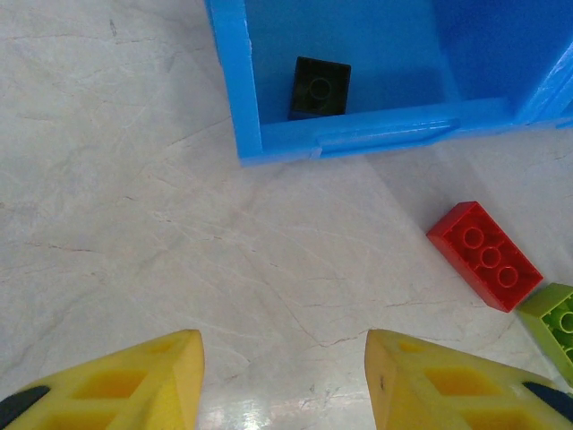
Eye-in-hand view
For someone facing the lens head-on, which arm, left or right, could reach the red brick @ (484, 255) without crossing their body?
left
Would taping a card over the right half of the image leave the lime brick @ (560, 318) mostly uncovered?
no
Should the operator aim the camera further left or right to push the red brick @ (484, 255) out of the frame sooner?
left
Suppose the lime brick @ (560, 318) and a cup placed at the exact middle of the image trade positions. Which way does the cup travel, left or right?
right
